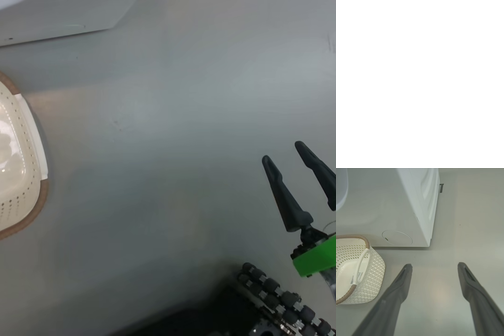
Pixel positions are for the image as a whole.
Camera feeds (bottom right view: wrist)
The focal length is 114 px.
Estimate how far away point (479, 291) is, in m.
0.075
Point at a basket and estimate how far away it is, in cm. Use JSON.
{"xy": [372, 270], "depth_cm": 35.7}
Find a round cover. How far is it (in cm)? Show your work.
Position in the image: (396, 237)
Edges: (382, 233), (412, 243)
Apparent size = √((412 − 382)² + (243 − 233)²) = 32 px
Physical size ≈ 10.5 cm
Depth = focal length × physical size ÷ apparent size = 114 × 10.5 ÷ 32 = 37.4 cm
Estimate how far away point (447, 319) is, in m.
0.332
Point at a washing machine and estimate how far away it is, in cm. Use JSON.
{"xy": [391, 203], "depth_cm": 26.4}
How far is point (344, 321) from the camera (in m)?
0.392
